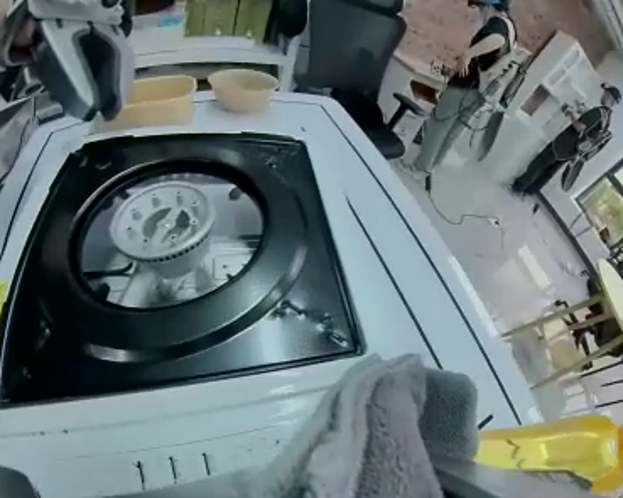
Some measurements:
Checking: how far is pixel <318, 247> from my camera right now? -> ~18.0 centimetres
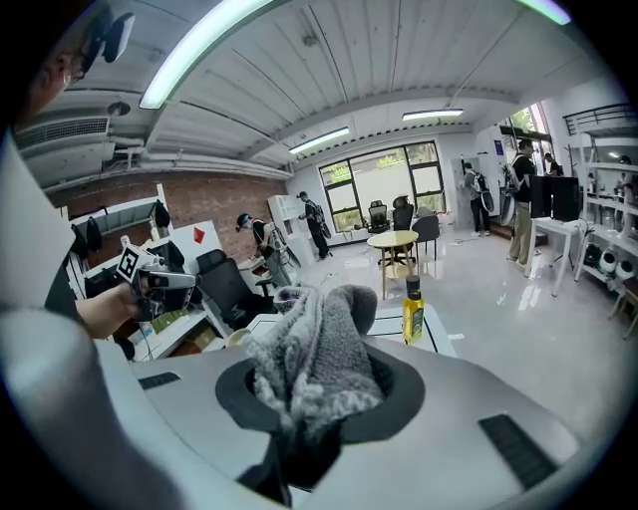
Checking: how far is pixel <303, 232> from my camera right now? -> ~453.0 centimetres
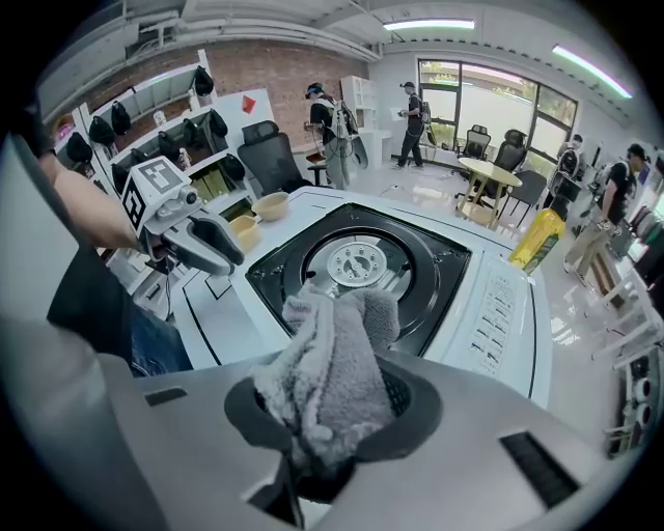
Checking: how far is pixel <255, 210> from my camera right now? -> ~43.0 centimetres
